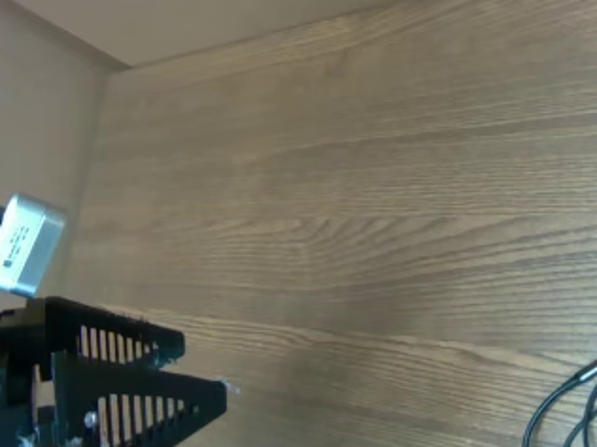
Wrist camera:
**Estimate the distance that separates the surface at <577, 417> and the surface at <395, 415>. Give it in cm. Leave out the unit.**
17.2

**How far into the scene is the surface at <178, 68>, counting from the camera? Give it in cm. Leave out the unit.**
95.1

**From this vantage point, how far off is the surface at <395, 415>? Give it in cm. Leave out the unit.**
57.1

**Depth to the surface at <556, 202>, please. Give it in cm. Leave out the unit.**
51.9

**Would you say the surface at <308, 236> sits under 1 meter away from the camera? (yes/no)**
Yes

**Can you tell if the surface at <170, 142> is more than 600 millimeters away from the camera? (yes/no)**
Yes

